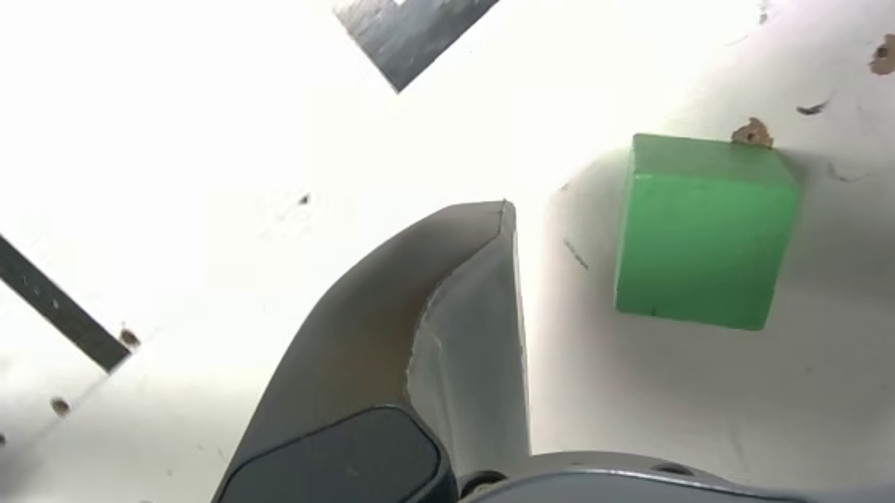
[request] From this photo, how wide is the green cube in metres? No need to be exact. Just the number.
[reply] 0.04
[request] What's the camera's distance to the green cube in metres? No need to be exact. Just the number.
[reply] 0.15
